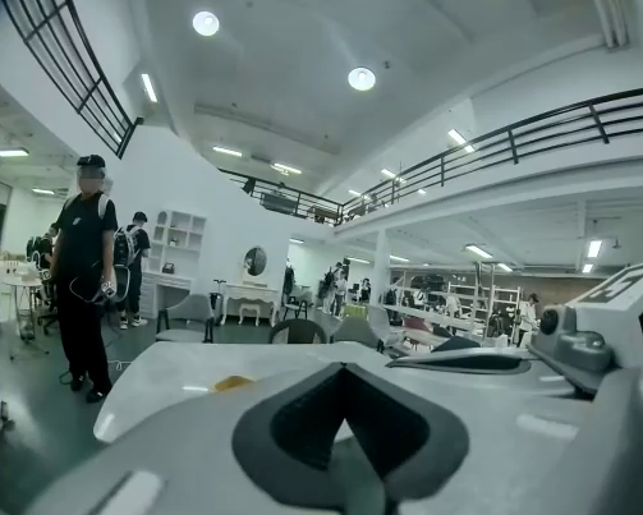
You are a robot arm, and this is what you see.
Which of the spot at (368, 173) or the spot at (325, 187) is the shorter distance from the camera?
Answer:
The spot at (368, 173)
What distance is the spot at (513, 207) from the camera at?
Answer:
About 185 centimeters
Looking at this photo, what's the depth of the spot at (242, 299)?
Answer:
About 346 centimeters
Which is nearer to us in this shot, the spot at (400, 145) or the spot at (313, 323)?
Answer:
The spot at (313, 323)
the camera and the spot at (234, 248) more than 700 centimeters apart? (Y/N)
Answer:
N
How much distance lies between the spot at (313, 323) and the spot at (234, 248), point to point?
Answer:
About 247 centimeters
